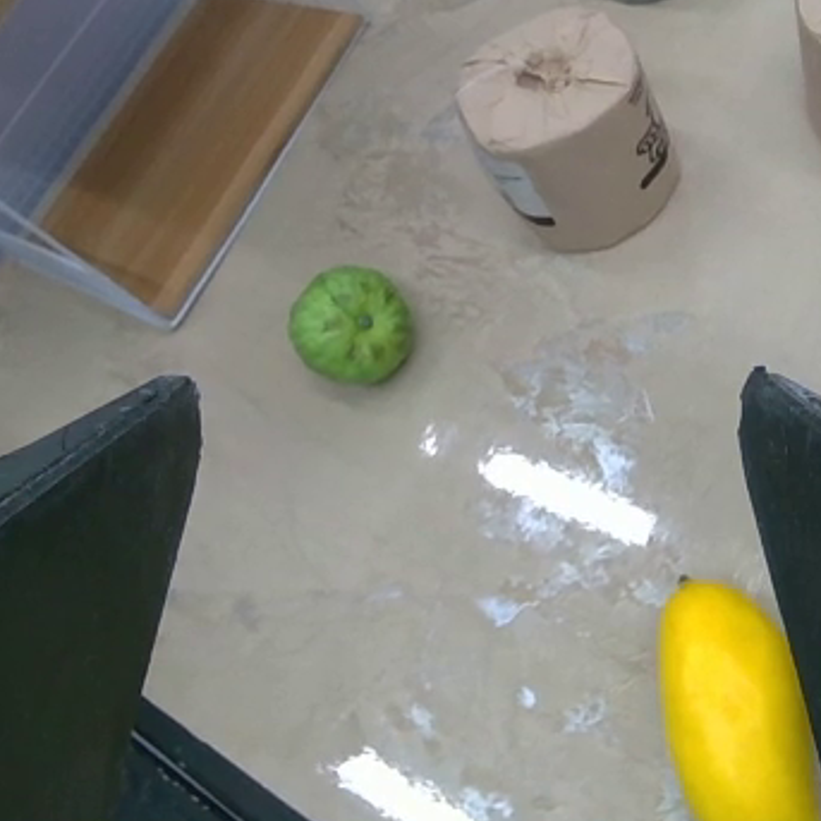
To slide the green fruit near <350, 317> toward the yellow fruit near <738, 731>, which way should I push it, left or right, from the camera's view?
Right.
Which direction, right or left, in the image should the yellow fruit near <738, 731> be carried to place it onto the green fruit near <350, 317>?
Left.
